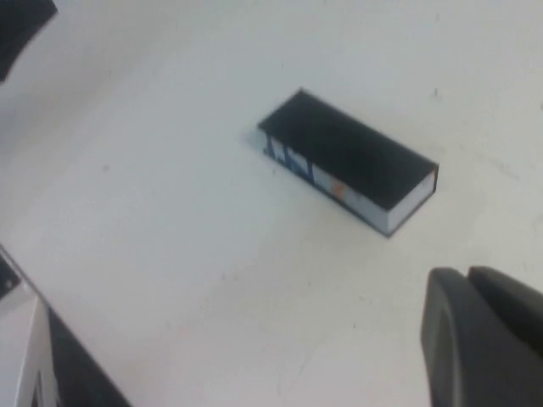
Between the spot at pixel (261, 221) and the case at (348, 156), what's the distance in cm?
9.5
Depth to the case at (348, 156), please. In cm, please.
44.8
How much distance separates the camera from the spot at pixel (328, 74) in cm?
54.3
